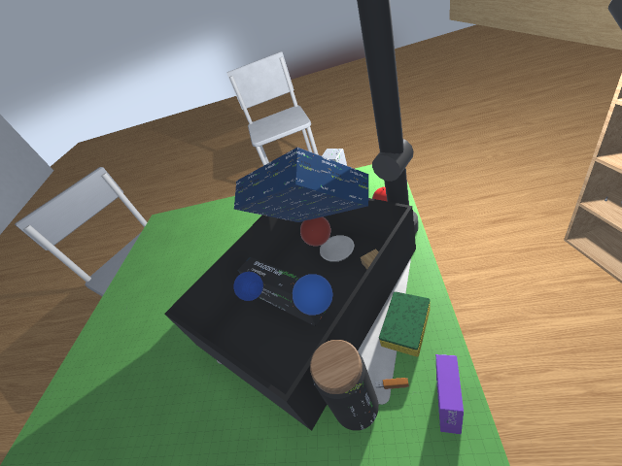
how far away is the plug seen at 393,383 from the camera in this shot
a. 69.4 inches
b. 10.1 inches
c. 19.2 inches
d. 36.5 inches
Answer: c.
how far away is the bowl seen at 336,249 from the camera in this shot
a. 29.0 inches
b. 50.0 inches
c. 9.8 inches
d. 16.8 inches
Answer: a.
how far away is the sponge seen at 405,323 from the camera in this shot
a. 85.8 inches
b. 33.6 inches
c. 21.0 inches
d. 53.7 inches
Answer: c.
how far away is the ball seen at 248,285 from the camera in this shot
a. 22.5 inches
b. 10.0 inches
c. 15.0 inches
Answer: a.
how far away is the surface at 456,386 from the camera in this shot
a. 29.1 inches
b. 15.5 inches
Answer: b.
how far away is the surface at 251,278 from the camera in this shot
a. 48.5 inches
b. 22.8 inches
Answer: b.
